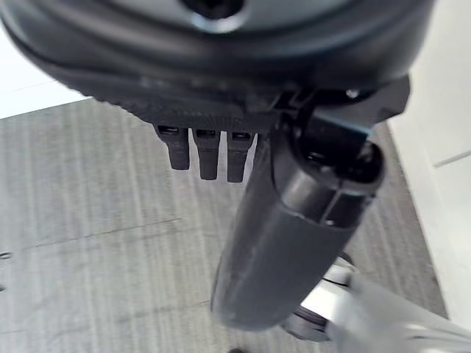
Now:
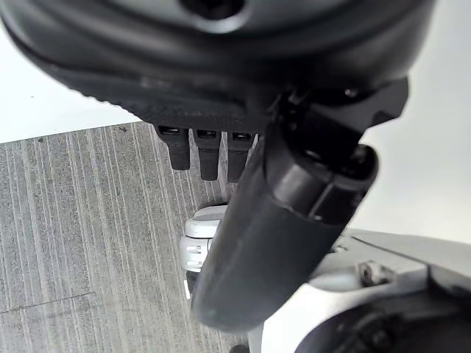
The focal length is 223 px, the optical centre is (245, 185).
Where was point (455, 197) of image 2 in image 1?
out of view
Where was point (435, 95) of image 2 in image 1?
out of view
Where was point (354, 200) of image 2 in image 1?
on the gripper
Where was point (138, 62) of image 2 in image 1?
on the gripper
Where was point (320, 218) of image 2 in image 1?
on the gripper
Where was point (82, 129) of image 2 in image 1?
hidden
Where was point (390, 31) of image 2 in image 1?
on the gripper
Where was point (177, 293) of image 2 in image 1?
hidden
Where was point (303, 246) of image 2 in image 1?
on the gripper
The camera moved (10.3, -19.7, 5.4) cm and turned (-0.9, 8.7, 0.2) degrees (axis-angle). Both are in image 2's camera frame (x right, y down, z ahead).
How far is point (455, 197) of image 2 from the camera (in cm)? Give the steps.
Match in image 1: out of view, so can't triangulate
Depth ≈ 29.9 cm
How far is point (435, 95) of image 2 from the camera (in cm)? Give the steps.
Match in image 1: out of view, so can't triangulate
Depth ≈ 29.8 cm
